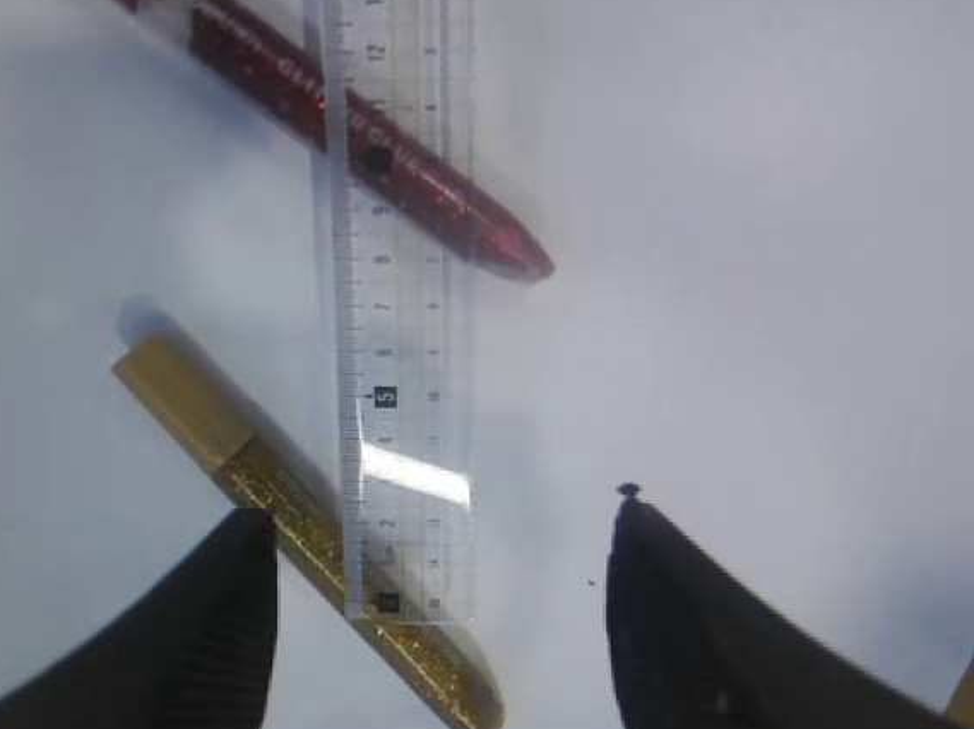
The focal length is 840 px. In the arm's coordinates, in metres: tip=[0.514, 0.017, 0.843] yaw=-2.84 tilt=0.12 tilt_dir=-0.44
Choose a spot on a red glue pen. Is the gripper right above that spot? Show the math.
Red glue pen: pixel (271, 69)
Where the gripper would land: (467, 389)
Error right in the picture ≈ -0.039 m
Error up in the picture ≈ 0.069 m
Picture right, in the arm's axes = (cos(yaw), sin(yaw)) = (cos(-2.84), sin(-2.84)) = (-0.955, -0.297)
Picture up, in the arm's axes = (-sin(yaw), cos(yaw)) = (0.297, -0.955)
Move = error right × picture right + error up × picture up = -0.039 × (-0.955, -0.297) + 0.069 × (0.297, -0.955) = (0.058, -0.054) m
Goal = tip + move = (0.514, 0.017) + (0.058, -0.054) = (0.572, -0.037) m
Length of the move = √(0.058² + (-0.054)²) = 0.079 m
Lined up (within 0.02 m)? 0.079 ≥ 0.02, so no
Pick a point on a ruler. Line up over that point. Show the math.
Ruler: pixel (401, 286)
Where the gripper would land: (467, 389)
Error right in the picture ≈ -0.015 m
Error up in the picture ≈ 0.023 m
Picture right, in the arm's axes = (cos(yaw), sin(yaw)) = (cos(-2.84), sin(-2.84)) = (-0.955, -0.297)
Picture up, in the arm's axes = (-sin(yaw), cos(yaw)) = (0.297, -0.955)
Move = error right × picture right + error up × picture up = -0.015 × (-0.955, -0.297) + 0.023 × (0.297, -0.955) = (0.021, -0.018) m
Goal = tip + move = (0.514, 0.017) + (0.021, -0.018) = (0.535, -0.001) m
Length of the move = √(0.021² + (-0.018)²) = 0.028 m
Already lined up (within 0.02 m)? 0.028 ≥ 0.02, so no
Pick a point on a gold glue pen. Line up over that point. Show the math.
Gold glue pen: pixel (307, 526)
Where the gripper would land: (467, 389)
Error right in the picture ≈ -0.036 m
Error up in the picture ≈ -0.031 m
Picture right, in the arm's axes = (cos(yaw), sin(yaw)) = (cos(-2.84), sin(-2.84)) = (-0.955, -0.297)
Picture up, in the arm's axes = (-sin(yaw), cos(yaw)) = (0.297, -0.955)
Move = error right × picture right + error up × picture up = -0.036 × (-0.955, -0.297) + (-0.031) × (0.297, -0.955) = (0.025, 0.040) m
Goal = tip + move = (0.514, 0.017) + (0.025, 0.040) = (0.539, 0.057) m
Length of the move = √(0.025² + 0.040²) = 0.047 m
Already lined up (within 0.02 m)? 0.047 ≥ 0.02, so no
